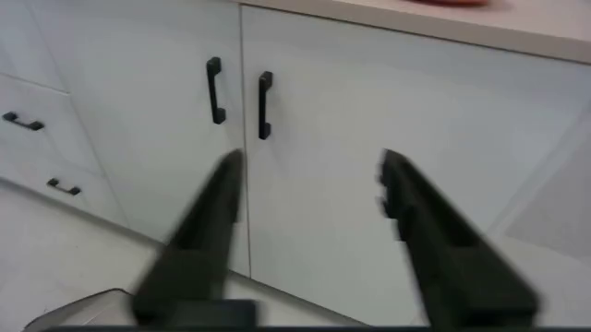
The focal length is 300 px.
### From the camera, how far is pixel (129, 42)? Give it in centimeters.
Depth: 46.4 cm.

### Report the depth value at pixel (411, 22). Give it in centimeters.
That's 29.5 cm.

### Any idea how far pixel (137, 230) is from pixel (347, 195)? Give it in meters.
About 0.721 m apart.

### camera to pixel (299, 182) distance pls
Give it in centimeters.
Somewhere near 51.1 cm.

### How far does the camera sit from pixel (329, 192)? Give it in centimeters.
49.9 cm.

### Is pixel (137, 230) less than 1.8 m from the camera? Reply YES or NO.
YES.

